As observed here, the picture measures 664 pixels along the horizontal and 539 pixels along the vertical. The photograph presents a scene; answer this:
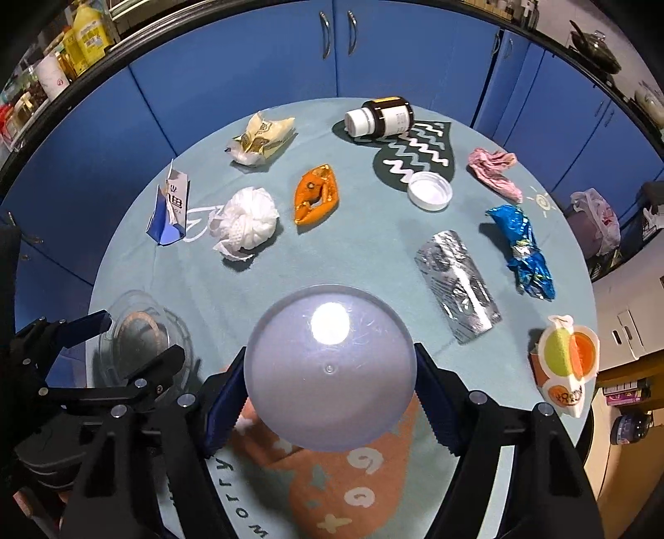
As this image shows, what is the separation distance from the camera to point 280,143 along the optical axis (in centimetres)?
24.0

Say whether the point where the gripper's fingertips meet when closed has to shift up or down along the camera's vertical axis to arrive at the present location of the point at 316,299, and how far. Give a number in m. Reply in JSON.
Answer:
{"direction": "up", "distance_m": 0.029}

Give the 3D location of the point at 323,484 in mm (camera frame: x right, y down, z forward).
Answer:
(-5, 132, 128)

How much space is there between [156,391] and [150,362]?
1.9 centimetres

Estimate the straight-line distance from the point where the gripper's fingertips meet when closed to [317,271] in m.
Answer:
0.07

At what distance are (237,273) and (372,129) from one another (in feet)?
0.64

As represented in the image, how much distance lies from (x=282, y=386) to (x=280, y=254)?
0.12 m

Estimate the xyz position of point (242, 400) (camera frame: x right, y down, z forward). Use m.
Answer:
(-0.036, 0.049, 0.092)

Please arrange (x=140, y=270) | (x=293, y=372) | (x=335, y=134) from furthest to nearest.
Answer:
(x=335, y=134), (x=140, y=270), (x=293, y=372)

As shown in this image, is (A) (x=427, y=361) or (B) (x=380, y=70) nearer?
(A) (x=427, y=361)

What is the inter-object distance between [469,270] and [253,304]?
0.15m

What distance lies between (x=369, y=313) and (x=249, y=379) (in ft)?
0.18

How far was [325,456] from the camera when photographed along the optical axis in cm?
13.6

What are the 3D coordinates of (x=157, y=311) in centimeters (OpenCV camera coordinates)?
(-13.7, 2.3, 16.6)

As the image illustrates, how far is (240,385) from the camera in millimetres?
90

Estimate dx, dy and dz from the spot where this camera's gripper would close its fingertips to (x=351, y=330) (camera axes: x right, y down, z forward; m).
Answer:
(0.007, -0.017, -0.030)

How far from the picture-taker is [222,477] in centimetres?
12.9

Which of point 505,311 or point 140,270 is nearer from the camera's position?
point 505,311

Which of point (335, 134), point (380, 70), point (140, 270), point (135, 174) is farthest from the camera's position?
point (380, 70)

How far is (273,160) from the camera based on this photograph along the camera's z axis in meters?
0.24

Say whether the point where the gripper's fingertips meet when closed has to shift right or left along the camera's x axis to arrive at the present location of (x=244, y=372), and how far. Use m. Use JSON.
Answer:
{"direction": "left", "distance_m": 0.035}

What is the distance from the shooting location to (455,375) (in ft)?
0.27

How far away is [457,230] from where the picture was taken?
0.20m

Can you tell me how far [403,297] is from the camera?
17.7cm

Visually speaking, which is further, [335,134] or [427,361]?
[335,134]

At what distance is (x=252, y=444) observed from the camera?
141 mm

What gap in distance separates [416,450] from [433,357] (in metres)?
0.07
